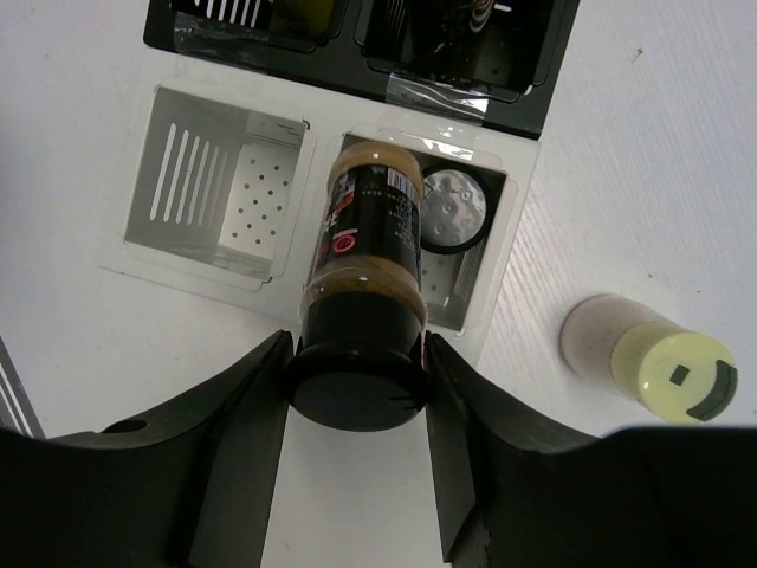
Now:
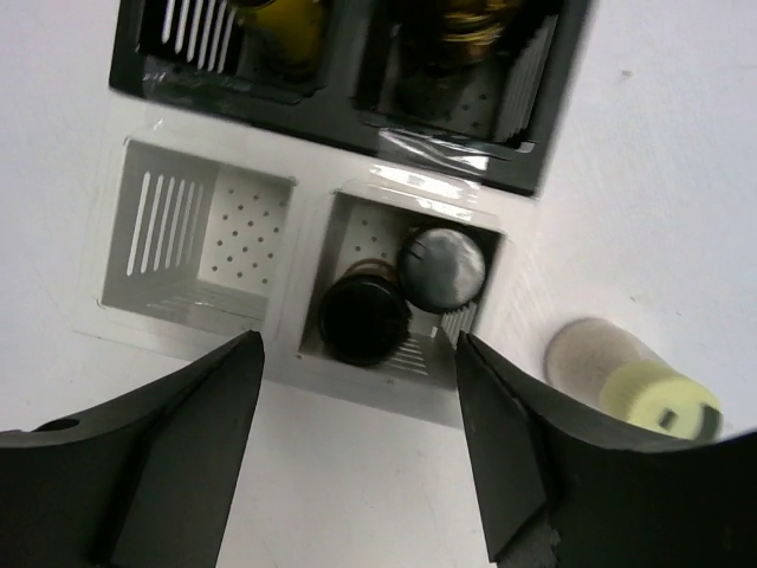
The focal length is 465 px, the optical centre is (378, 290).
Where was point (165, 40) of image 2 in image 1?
[197, 3]
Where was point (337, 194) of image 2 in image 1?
[346, 136]
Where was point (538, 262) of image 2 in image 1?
[552, 236]
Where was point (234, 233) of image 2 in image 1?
[255, 202]
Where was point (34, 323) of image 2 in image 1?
[68, 290]
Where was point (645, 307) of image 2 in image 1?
[663, 284]
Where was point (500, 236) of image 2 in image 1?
[504, 177]
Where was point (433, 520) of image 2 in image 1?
hidden
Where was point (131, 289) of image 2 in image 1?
[154, 229]
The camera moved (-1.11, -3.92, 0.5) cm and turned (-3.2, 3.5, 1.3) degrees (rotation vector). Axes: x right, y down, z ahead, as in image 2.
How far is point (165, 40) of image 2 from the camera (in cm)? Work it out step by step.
Same point in image 1: (197, 3)
Lens distortion: small
With the camera's turn undone = (197, 3) rotated by (3.2, -3.5, -1.3) degrees = (149, -38)
Disparity in y = -38 - 40 = -78 px
Pixels from centre = -38 - 290 = -328 px
Depth = (focal length × move down - pixels from centre × move ahead) / disparity = (465 × (-3.92) - (-328) × 0.5) / (-78) = (-1822.8 - (-164)) / (-78) = -1658.8 / (-78) = 21.3 cm
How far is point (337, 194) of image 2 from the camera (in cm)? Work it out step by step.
Same point in image 1: (346, 136)
Lens distortion: small
With the camera's turn undone = (346, 136) rotated by (3.2, -3.5, -1.3) degrees = (312, 107)
Disparity in y = 107 - 194 = -87 px
Pixels from centre = 107 - 290 = -183 px
Depth = (focal length × move down - pixels from centre × move ahead) / disparity = (465 × (-3.92) - (-183) × 0.5) / (-87) = (-1822.8 - (-91.5)) / (-87) = -1731.3 / (-87) = 19.9 cm
